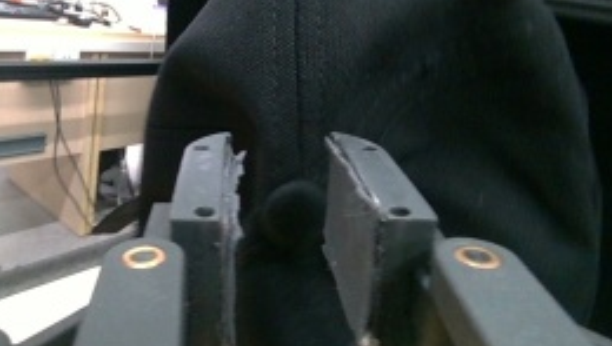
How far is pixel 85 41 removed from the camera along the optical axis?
1.412m

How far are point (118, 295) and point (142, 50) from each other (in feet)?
5.309

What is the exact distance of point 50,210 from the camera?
1.824m

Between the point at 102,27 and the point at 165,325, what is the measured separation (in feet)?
6.291

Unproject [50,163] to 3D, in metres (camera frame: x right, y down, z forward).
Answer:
(-0.929, -0.032, 1.747)

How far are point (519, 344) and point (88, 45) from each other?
1530mm

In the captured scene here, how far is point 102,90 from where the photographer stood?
1580mm

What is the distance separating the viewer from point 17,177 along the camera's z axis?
1.947m

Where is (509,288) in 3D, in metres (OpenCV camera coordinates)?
(0.025, 0.014, 0.068)

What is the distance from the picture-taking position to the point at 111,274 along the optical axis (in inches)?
2.52

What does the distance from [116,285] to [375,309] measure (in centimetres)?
4.1

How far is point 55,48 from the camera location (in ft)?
4.314

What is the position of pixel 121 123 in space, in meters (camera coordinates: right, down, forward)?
(-0.641, -0.170, 1.696)

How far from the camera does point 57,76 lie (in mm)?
1176

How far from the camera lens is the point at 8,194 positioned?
1.888 metres

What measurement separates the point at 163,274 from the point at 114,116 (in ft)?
5.671

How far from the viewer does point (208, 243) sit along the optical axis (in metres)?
0.077
